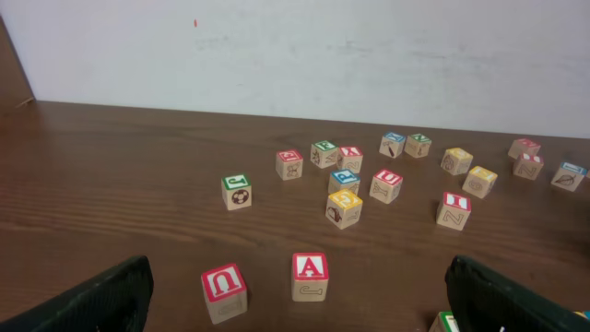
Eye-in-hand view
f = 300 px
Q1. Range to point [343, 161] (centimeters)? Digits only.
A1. 43.8

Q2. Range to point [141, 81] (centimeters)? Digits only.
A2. 59.3

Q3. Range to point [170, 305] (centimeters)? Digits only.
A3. 25.6

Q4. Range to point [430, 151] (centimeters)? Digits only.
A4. 52.8

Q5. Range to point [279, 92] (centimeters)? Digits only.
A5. 59.6

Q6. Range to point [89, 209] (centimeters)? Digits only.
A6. 35.1

